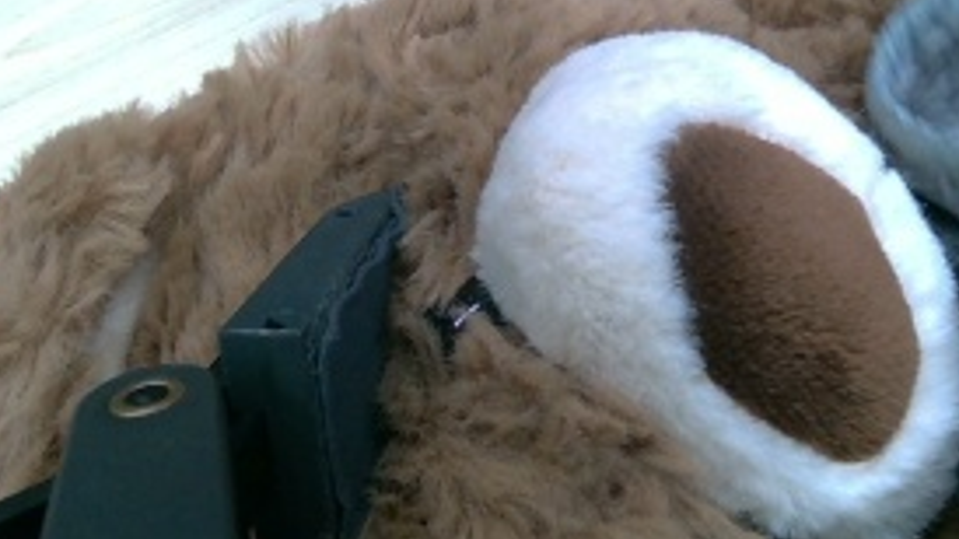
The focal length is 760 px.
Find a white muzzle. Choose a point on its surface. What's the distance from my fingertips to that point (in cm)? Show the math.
Where the fingertips would meet: at (645, 260), depth ≈ 11.4 cm
White muzzle: at (586, 204), depth ≈ 8.1 cm
Ahead = object depth - fingertip depth = 8.1 - 11.4 = -3.3 cm
Right of the fingertips ≈ -0.9 cm
Down from the fingertips ≈ -0.8 cm
Straight-line distance = sqrt(ahead^2 + right^2 + down^2) = sqrt((-3.3)^2 + (-0.9)^2 + (-0.8)^2) = 3.5 cm
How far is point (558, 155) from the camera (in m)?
0.083
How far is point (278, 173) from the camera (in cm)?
9.8
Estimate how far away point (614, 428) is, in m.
0.078
